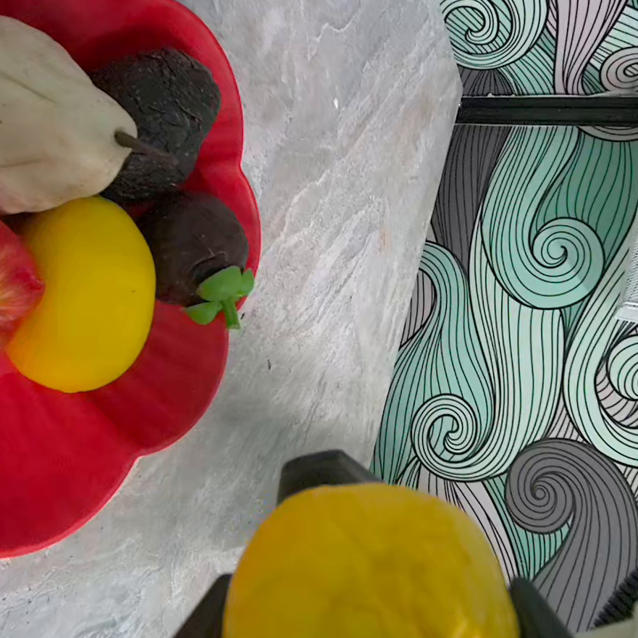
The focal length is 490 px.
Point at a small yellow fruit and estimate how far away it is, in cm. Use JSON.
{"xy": [368, 621], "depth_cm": 6.9}
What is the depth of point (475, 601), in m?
0.073
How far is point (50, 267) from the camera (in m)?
0.197
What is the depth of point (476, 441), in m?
0.721
